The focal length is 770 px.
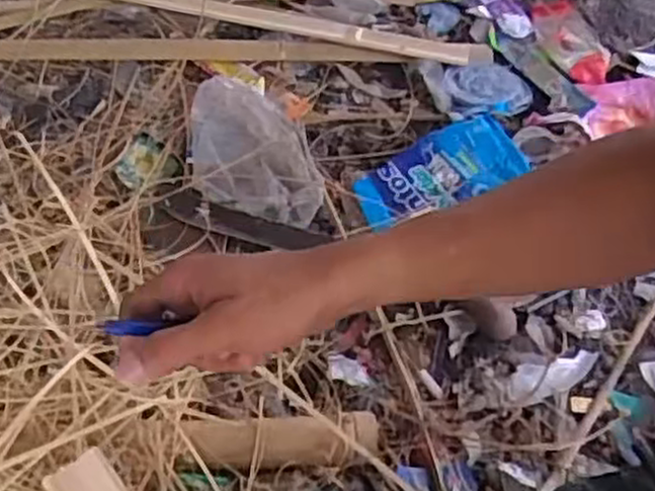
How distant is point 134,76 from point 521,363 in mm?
576

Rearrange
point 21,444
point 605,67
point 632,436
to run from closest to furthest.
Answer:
point 21,444, point 632,436, point 605,67

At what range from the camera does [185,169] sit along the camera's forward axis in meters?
0.888

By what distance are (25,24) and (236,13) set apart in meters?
0.285

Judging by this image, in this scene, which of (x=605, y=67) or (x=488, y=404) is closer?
(x=488, y=404)

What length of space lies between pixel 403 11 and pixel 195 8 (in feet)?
0.938

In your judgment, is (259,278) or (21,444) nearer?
(259,278)

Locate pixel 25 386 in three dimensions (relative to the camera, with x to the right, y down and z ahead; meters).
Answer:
(-0.256, 0.119, 0.647)

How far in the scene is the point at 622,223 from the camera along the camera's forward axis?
468 mm

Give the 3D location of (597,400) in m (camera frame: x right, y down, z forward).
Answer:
(0.258, 0.146, 0.791)

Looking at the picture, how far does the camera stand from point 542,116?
0.929 meters

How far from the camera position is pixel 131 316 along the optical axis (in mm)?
464

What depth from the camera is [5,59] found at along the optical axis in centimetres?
94.8

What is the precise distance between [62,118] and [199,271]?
0.547m

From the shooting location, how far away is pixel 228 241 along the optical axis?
2.790 feet

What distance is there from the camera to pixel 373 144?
0.912 m

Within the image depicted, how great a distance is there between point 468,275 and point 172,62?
0.625m

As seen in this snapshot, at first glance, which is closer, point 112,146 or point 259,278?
point 259,278

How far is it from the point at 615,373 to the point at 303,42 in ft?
1.739

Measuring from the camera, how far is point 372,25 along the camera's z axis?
1.019 m

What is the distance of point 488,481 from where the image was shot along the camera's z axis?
74.2 centimetres

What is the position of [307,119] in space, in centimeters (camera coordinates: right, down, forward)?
(-2.5, -15.5, 93.7)

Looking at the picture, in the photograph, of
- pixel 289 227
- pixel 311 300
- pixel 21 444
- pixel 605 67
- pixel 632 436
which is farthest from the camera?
pixel 605 67
